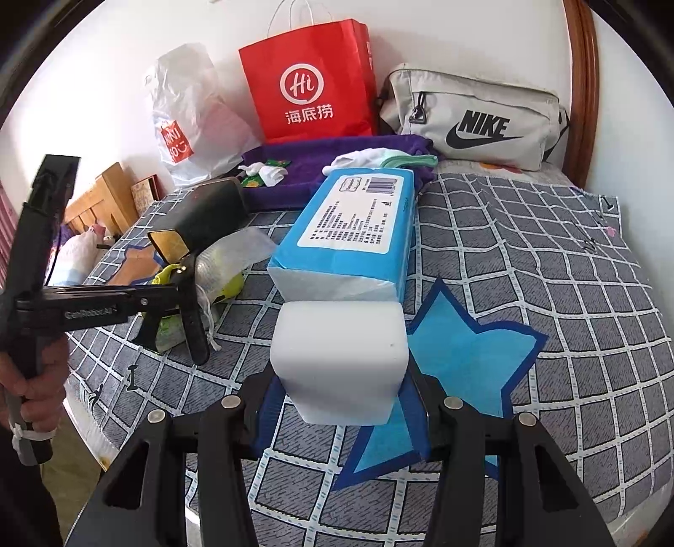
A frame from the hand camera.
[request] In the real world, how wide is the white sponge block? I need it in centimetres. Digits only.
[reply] 5.1
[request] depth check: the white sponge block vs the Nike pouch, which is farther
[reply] Nike pouch
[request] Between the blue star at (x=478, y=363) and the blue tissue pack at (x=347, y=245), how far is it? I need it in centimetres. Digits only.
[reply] 11.8
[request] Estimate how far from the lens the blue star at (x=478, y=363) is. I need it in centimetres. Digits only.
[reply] 15.0
